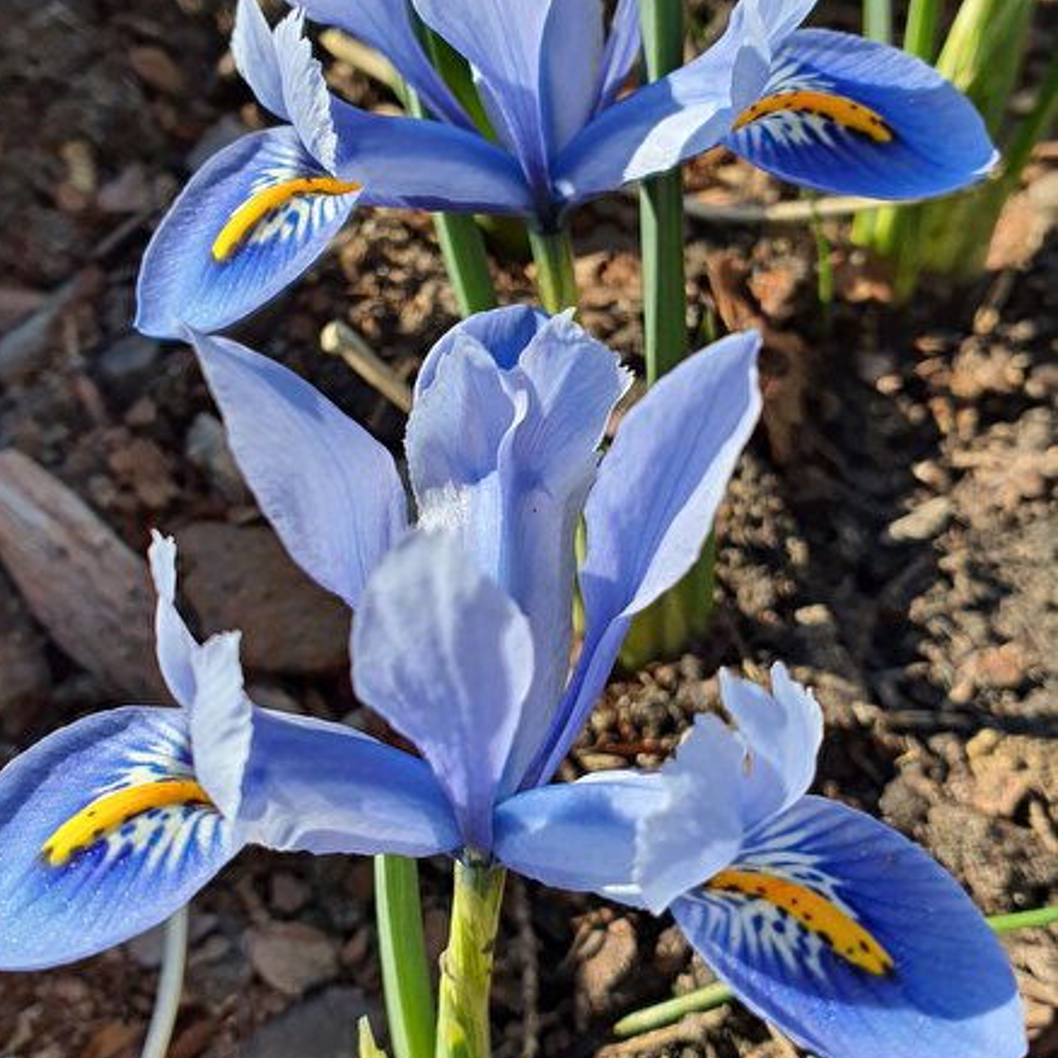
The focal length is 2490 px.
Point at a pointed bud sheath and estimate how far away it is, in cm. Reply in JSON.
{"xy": [989, 90], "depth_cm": 23.5}
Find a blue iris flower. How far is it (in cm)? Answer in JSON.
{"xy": [489, 713], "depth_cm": 15.5}
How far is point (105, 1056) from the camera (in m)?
0.203
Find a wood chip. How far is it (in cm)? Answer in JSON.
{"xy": [68, 571], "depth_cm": 22.3}
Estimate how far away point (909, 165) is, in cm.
19.3
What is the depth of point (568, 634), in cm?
16.7
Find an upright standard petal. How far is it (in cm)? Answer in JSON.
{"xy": [518, 467], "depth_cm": 16.2}
